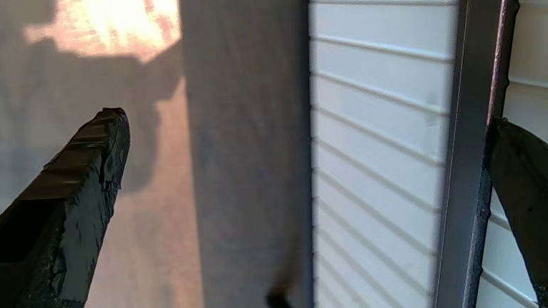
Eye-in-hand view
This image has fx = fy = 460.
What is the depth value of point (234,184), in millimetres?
441 mm
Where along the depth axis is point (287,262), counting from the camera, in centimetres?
48.9 cm
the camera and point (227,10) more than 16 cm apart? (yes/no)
yes
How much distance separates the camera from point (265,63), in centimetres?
41.9 cm
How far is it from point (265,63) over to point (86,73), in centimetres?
15.3 cm
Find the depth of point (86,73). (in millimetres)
368 mm
